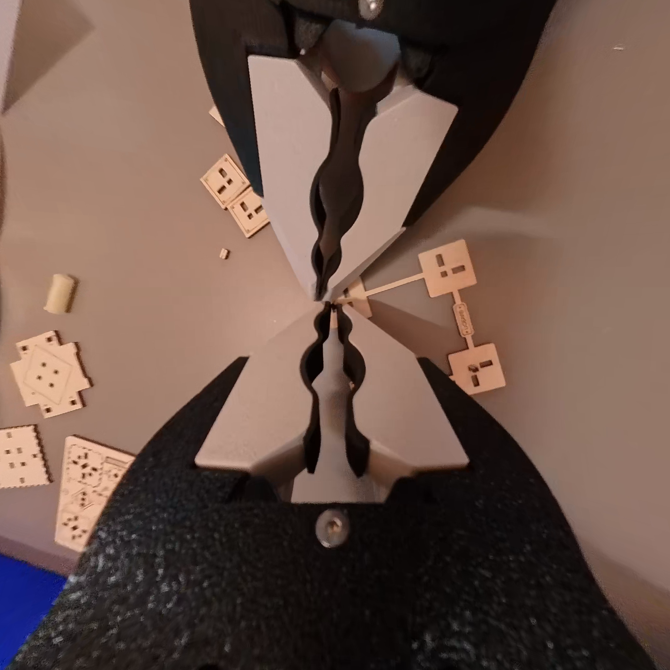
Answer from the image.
Prompt: what is distance of the surface at [258, 217] to the camera
Response: 16.6cm

Prompt: what is distance of the grey table at [145, 290] to the camera
Response: 18.5cm

Prompt: what is distance of the surface at [618, 559] to the camera
Response: 16.0cm

Prompt: what is distance of the surface at [224, 172] to the camera
Response: 16.8cm

Prompt: what is distance of the surface at [49, 237] to the camera
Response: 19.0cm

Prompt: what is distance of the surface at [498, 396] to the camera
Response: 16.0cm

Prompt: Depth reading at the surface at [200, 80]?
Response: 16.4cm

